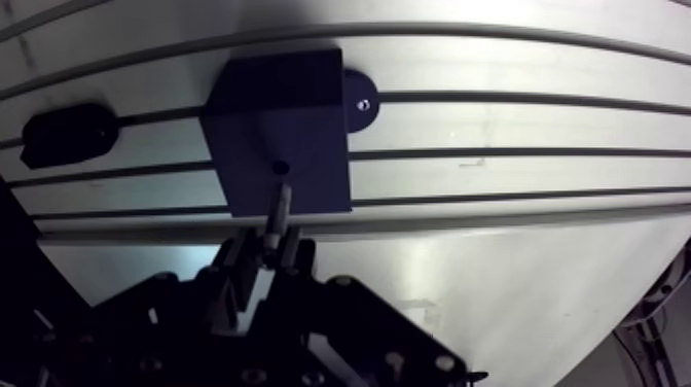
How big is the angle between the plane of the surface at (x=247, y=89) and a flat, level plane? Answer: 87°
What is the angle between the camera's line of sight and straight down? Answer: 41°
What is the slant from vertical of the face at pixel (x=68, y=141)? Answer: 74°
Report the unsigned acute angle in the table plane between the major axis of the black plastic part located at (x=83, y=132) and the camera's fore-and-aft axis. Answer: 90°
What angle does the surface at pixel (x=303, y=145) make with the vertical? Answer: 89°
